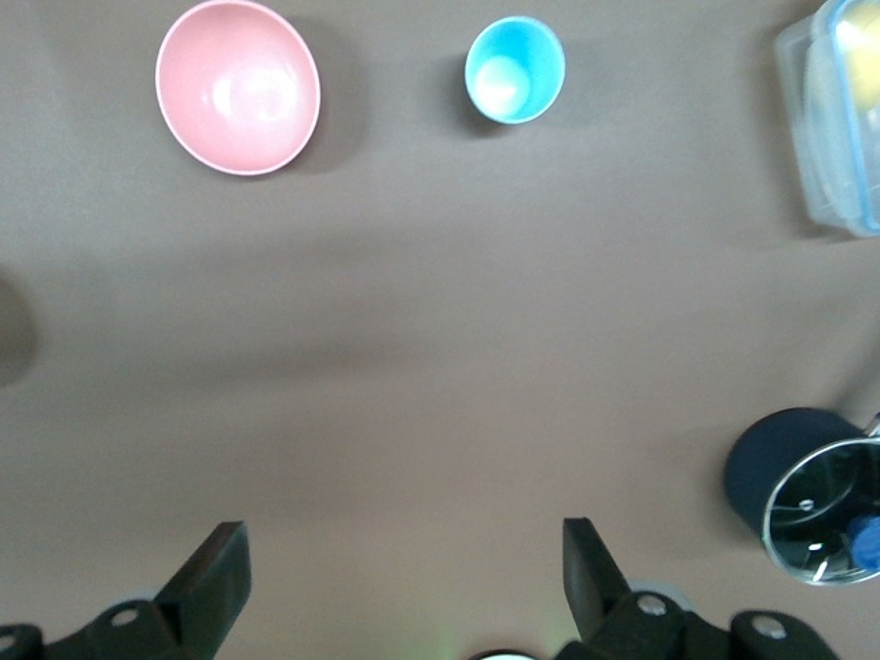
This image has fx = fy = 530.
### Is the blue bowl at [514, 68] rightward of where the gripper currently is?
Yes.

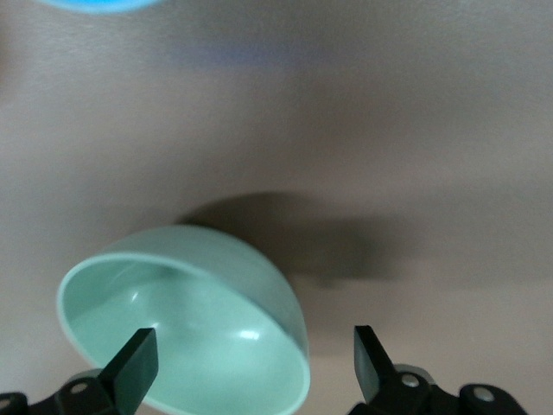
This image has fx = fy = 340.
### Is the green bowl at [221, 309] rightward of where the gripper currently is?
No.

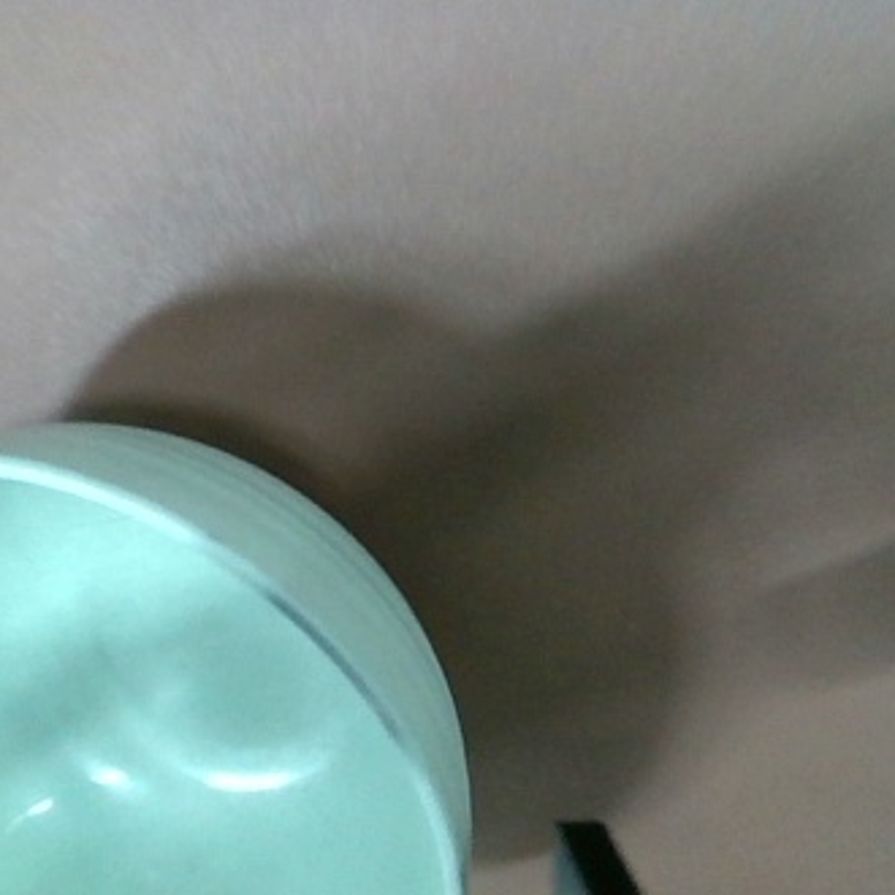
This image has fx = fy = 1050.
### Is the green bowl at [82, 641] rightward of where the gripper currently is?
No.

